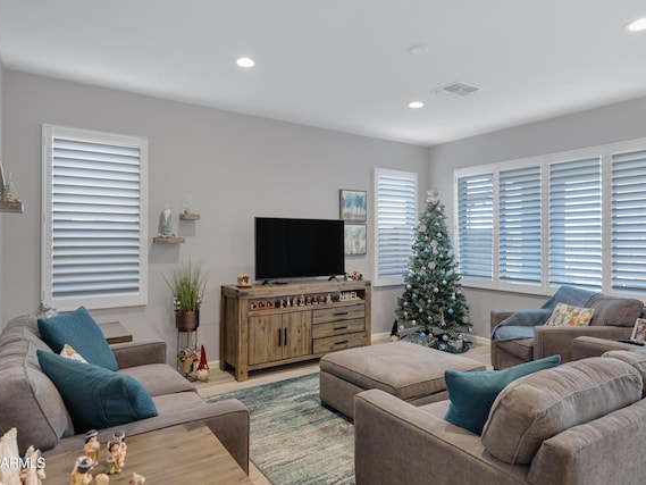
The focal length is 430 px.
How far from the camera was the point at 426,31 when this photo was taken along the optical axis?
9.48 feet

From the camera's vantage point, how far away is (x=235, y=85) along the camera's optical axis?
393 cm

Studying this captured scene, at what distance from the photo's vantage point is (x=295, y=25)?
2.84 metres

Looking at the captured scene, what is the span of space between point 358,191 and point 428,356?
9.33ft

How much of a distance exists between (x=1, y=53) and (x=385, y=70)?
2.97 meters

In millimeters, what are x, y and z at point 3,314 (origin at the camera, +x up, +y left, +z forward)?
(-594, 2648, 3633)

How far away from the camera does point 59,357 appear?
1895 millimetres

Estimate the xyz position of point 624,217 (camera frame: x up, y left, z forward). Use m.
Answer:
(0.25, -3.04, 4.33)

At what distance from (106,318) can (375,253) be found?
332 cm

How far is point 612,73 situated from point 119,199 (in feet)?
14.6

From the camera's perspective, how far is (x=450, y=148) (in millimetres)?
6166

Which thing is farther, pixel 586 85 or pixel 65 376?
pixel 586 85

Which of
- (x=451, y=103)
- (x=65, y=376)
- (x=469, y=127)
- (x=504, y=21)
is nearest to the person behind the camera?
(x=65, y=376)

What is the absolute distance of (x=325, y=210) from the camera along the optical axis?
5.44m

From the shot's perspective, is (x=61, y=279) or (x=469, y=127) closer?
(x=61, y=279)

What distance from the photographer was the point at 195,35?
118 inches

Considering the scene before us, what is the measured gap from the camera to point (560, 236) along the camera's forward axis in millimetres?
4867

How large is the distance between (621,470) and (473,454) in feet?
1.56

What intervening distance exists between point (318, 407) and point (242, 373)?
1030mm

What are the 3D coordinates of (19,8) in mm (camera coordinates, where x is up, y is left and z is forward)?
(1427, 1849, 2669)

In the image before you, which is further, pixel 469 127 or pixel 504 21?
pixel 469 127

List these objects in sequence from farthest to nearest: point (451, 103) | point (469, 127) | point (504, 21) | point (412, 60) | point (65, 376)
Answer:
point (469, 127)
point (451, 103)
point (412, 60)
point (504, 21)
point (65, 376)

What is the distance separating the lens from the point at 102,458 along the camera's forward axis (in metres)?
1.48
